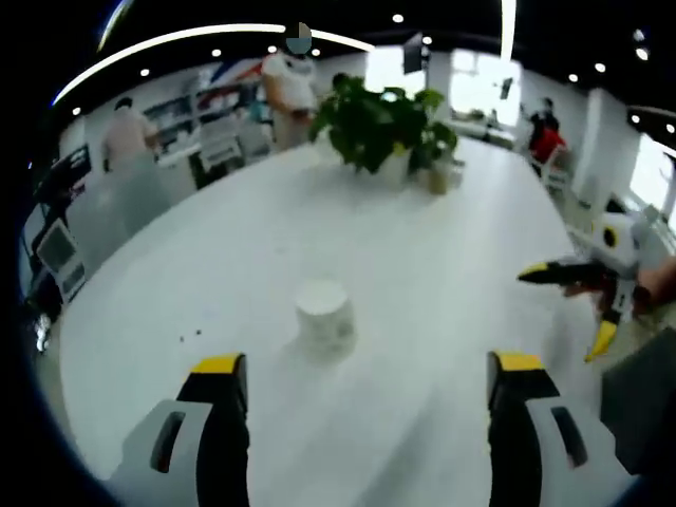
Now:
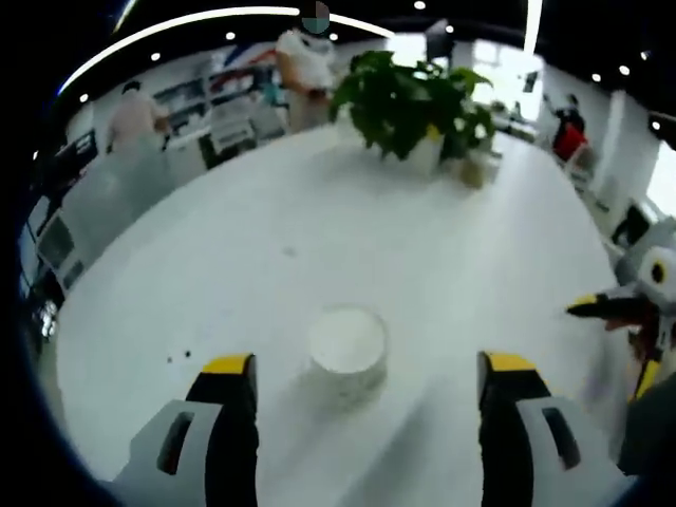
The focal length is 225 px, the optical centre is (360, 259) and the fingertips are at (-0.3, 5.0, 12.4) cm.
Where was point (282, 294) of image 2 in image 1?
[274, 288]
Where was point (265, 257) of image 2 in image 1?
[260, 259]
